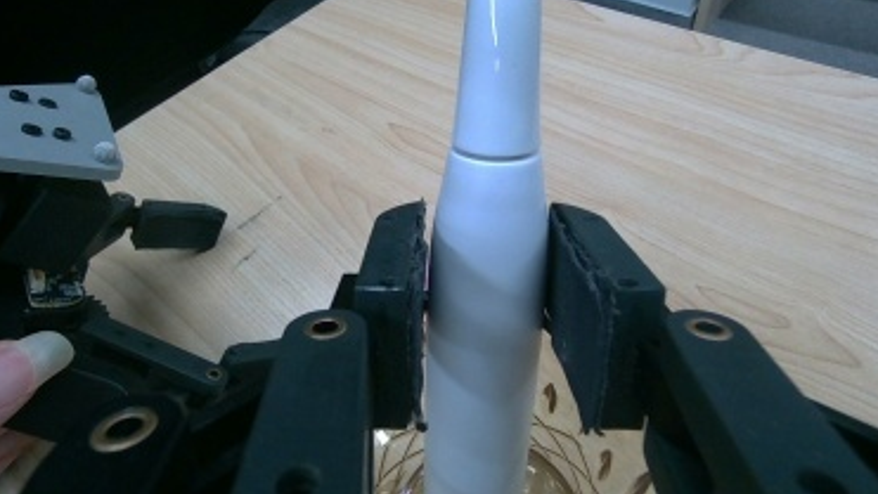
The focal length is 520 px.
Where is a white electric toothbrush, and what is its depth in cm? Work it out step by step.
Pixel: (488, 232)
Edges: (435, 210), (544, 215)
Span in pixels = √((544 − 435)² + (215 − 210)²) = 109 px
Physical span ≈ 1.9 cm
Distance from the camera = focal length × physical span ÷ span in pixels = 520 × 1.9 ÷ 109 = 9.1 cm
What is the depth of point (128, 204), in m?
0.234
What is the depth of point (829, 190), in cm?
24.9
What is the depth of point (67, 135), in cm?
14.5
